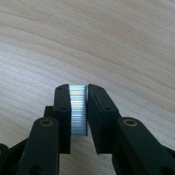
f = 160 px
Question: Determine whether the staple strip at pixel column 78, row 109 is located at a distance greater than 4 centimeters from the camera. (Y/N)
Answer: Y

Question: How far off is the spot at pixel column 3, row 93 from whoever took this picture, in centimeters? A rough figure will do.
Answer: Looks like 12 centimeters.

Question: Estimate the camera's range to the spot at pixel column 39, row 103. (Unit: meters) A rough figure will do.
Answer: Looks like 0.12 meters.

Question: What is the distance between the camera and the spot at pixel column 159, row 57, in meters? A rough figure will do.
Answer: It's about 0.15 meters away.

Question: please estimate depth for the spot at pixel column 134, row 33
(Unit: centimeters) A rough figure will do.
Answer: The spot at pixel column 134, row 33 sits about 15 centimeters away.

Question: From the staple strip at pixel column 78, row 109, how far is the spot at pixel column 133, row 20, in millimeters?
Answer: Around 104 millimeters.

